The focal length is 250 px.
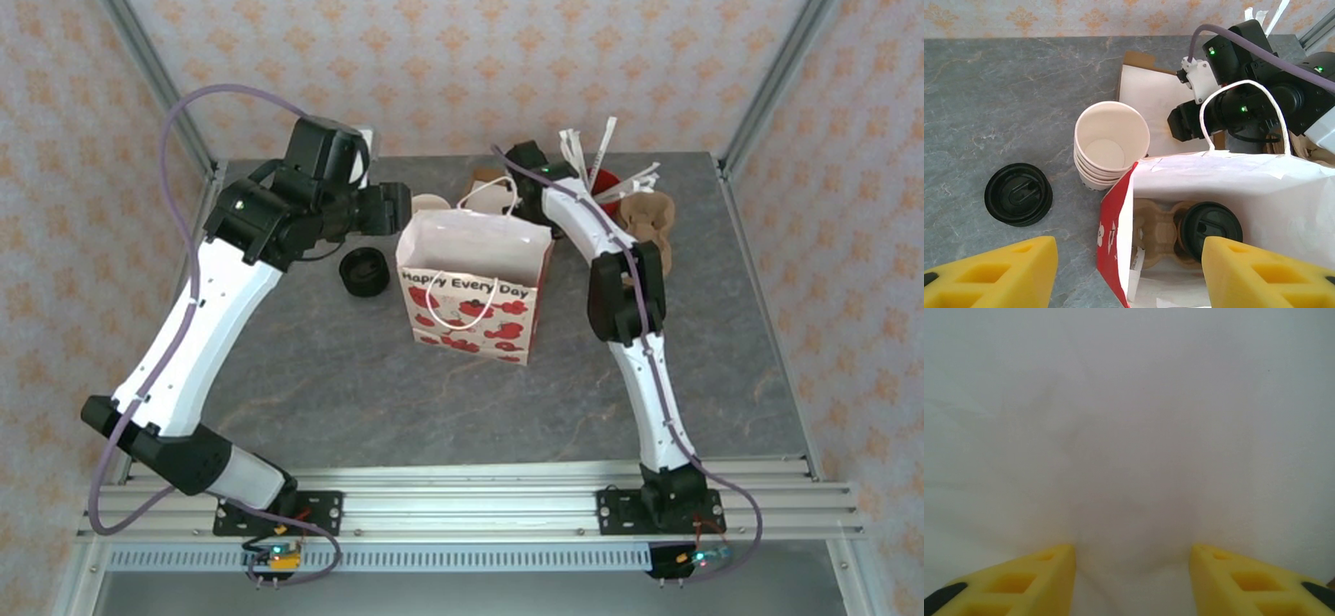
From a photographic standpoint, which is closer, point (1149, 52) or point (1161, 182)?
point (1161, 182)

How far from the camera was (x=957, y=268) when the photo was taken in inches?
2.63

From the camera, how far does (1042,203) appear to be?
1.193 feet

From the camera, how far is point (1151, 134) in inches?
19.08

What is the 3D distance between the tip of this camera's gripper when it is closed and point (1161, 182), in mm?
220

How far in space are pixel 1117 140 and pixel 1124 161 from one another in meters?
0.034

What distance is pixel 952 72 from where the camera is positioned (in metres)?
0.464

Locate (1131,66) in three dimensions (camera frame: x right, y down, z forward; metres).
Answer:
(0.011, -0.186, 0.531)

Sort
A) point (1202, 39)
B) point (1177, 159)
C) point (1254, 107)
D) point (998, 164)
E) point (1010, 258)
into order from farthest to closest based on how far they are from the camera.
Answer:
1. point (1202, 39)
2. point (998, 164)
3. point (1254, 107)
4. point (1177, 159)
5. point (1010, 258)

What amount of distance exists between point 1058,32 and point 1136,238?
17.71 inches

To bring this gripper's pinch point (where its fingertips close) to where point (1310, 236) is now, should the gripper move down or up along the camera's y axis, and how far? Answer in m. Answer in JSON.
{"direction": "down", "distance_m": 0.052}

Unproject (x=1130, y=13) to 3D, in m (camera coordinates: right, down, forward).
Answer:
(0.009, -0.301, 0.534)

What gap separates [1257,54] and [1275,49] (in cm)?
51.7

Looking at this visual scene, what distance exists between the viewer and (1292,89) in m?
0.251

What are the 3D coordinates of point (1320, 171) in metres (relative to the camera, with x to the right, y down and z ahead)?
(0.188, 0.017, 0.243)

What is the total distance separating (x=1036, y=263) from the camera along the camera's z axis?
0.244ft

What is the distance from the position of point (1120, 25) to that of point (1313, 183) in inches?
18.96

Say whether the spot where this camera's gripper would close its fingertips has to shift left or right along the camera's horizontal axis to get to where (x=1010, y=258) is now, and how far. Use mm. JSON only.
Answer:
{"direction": "left", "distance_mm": 34}

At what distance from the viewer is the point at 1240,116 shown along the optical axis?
1.053ft

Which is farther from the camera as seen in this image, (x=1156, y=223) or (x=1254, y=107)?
(x=1156, y=223)

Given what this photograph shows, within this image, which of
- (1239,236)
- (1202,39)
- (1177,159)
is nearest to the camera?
(1177,159)

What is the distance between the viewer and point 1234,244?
82 mm

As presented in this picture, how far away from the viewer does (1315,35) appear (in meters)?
0.707

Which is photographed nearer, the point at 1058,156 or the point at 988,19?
the point at 1058,156

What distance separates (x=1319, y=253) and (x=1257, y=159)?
12.4 centimetres

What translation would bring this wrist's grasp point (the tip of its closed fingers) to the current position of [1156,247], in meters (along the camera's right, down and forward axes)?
(0.046, 0.110, 0.300)

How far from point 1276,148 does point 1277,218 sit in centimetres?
21.6
